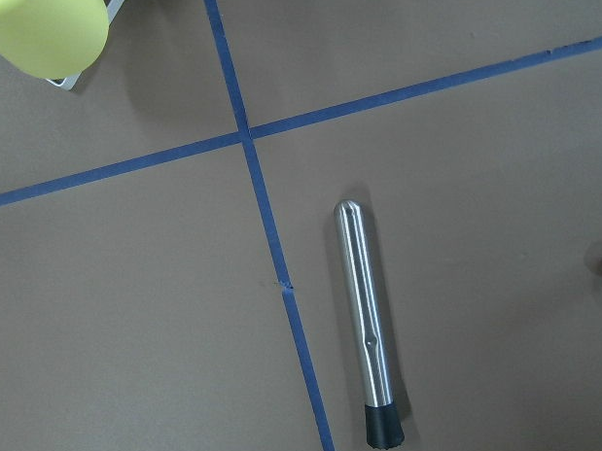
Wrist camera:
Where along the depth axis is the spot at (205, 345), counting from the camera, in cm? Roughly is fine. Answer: About 40 cm
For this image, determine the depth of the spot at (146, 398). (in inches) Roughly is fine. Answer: About 16 in
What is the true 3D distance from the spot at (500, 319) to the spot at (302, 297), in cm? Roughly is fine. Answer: About 17 cm
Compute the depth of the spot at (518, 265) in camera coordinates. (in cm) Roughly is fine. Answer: About 39 cm
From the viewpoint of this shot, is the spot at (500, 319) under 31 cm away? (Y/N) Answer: N
